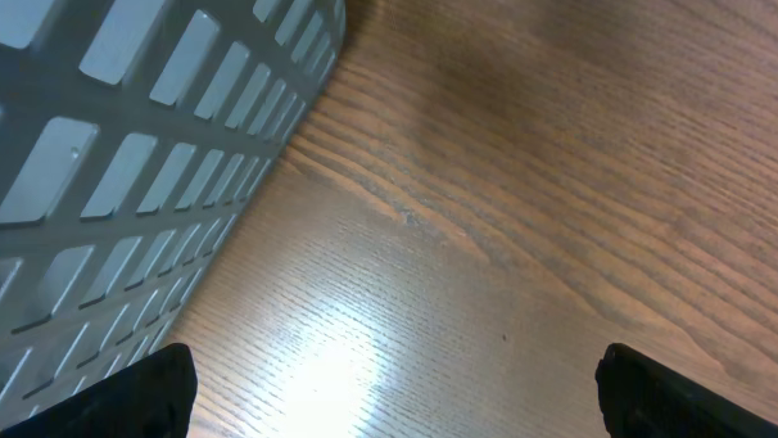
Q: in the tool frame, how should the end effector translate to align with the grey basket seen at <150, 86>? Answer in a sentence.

6 centimeters left and 6 centimeters up should do it.

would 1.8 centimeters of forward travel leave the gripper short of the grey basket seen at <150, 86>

Yes

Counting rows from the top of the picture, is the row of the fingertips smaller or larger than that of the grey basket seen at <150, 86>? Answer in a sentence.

The row number is larger for the fingertips.

